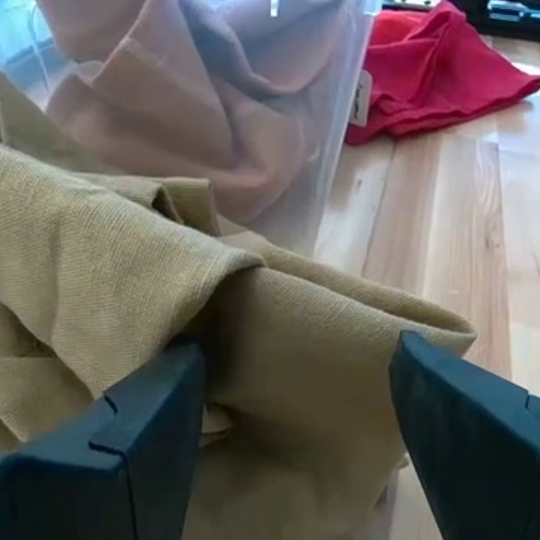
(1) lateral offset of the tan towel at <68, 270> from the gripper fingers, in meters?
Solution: 0.055 meters left
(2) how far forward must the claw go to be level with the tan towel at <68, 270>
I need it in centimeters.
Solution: 1.6 centimeters
